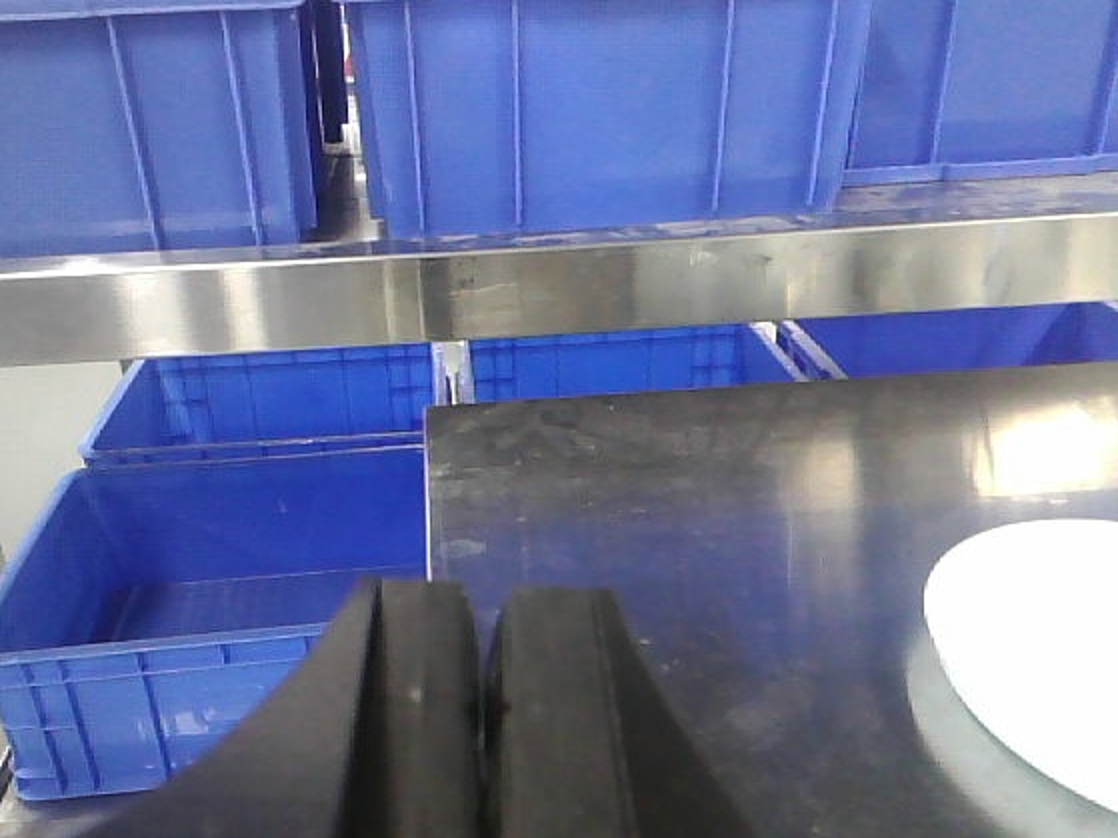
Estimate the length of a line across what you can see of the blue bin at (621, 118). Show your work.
Real size ≈ 31.7 cm
Edge pixels: (361, 118), (851, 118)
Size in the image = 851 − 361 = 490 px
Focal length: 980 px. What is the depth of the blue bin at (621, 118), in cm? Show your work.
Depth = focal length × real size / size in the image = 980 × 31.7 / 490 = 63.4 cm
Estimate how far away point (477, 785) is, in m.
0.086
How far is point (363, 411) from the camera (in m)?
1.505
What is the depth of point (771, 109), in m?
0.635
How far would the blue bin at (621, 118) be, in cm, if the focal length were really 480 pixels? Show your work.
Depth = focal length × real size / size in the image = 480 × 31.7 / 490 = 31.1 cm
